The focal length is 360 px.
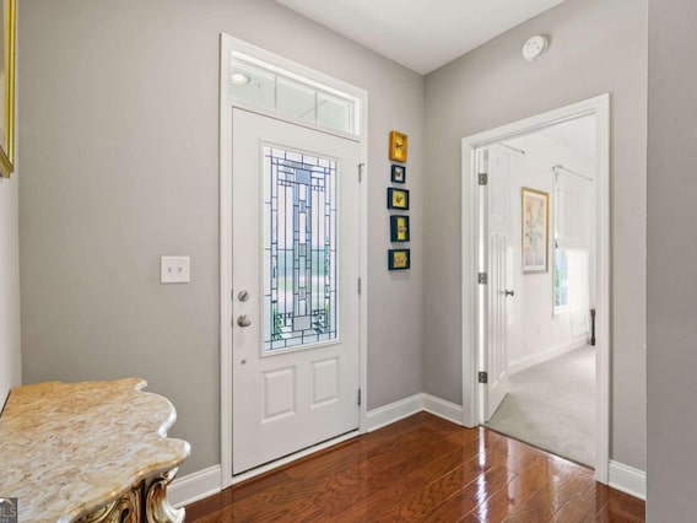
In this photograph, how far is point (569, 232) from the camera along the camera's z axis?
5.14 m

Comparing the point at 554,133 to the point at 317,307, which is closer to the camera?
the point at 317,307

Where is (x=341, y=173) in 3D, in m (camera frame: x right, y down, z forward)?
(-0.05, -0.60, 2.48)

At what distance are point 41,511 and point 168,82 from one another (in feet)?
5.89

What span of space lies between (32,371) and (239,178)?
129 centimetres

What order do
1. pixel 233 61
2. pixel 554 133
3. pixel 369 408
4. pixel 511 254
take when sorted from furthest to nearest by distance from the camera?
pixel 554 133 → pixel 511 254 → pixel 369 408 → pixel 233 61

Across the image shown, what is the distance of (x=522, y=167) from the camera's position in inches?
163

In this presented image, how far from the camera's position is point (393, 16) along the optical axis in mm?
2340

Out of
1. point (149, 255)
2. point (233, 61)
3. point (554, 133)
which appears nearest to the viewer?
point (149, 255)

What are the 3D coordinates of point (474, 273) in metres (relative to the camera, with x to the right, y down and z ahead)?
(0.94, 0.09, 2.75)

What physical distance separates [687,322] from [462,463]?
2.05 meters

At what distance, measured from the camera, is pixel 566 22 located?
2.23 meters

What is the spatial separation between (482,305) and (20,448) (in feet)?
8.70

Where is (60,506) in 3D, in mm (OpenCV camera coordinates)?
(-556, 473, 674)

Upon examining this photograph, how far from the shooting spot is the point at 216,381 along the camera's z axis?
6.35 feet

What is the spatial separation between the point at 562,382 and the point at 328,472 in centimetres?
279

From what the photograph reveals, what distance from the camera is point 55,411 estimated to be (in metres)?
1.10

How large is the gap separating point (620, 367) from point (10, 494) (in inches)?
101

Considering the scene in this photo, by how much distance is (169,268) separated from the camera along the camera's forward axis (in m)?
1.78

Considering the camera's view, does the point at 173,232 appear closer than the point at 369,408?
Yes

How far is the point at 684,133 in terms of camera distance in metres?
0.57

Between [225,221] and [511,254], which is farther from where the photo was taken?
[511,254]

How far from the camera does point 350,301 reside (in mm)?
2553
